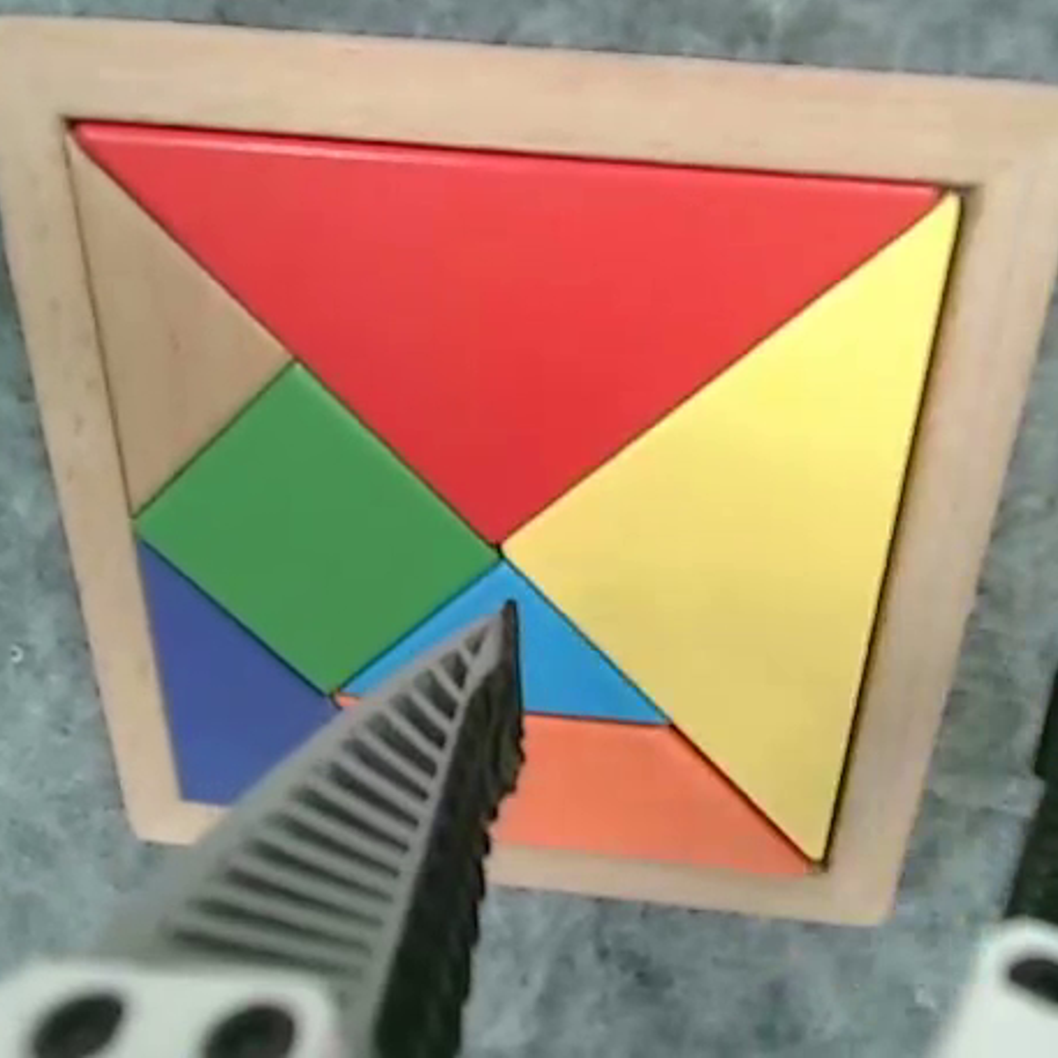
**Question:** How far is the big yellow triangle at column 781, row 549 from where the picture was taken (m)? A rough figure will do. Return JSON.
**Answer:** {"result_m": 0.14}

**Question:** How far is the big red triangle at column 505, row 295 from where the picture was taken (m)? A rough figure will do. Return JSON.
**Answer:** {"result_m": 0.12}

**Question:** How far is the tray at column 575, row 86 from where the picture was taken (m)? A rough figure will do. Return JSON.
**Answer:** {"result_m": 0.11}

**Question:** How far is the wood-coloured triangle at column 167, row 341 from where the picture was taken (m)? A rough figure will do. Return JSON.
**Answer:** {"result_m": 0.13}

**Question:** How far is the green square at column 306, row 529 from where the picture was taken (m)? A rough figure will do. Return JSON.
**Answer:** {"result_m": 0.14}

